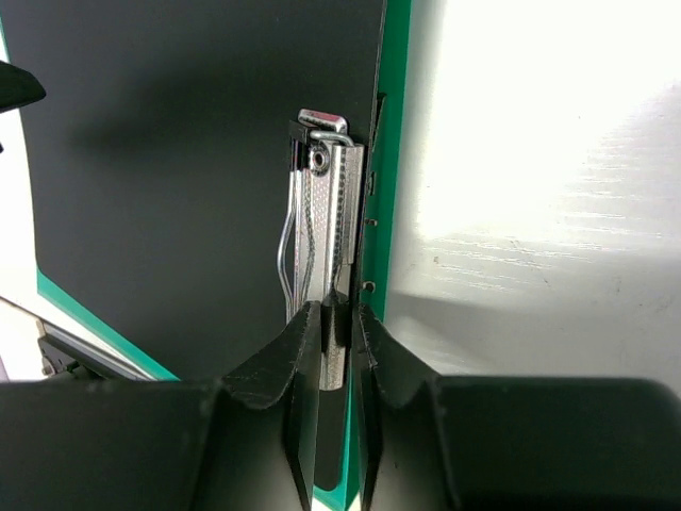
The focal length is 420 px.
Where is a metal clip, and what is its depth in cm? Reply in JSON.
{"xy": [327, 160], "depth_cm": 13.1}
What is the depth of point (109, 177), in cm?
24.7
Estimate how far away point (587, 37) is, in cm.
10.1
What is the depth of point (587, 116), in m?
0.106
